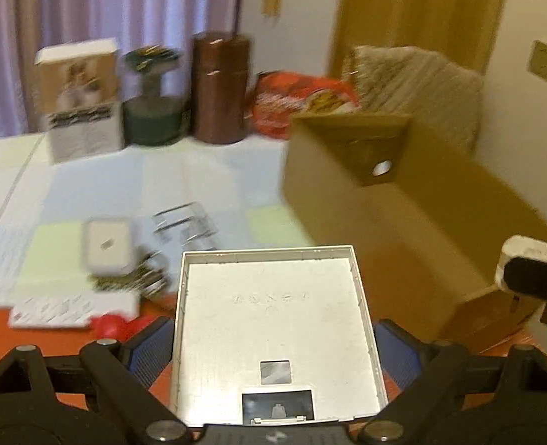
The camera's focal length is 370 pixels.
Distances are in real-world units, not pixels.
[request] Distance from point [40, 44] to point [408, 99]?
[reply] Approx. 129.5 centimeters
[request] Are the camera and point [408, 99] less than 120 centimeters apart?
[reply] Yep
[request] Find the difference in distance from the camera, point [40, 44] versus point [125, 127].
[reply] Approx. 49.4 centimeters
[request] Is it the case that point [71, 11] is closer to the camera than point [201, 82]?
[reply] Nope
[request] How far is point [92, 142] from me, looking through this camera?
[reply] Approx. 57.0 centimeters
[request] Work out how far point [26, 353] is from the camera's viewpoint.
[reply] Approx. 7.9 centimeters
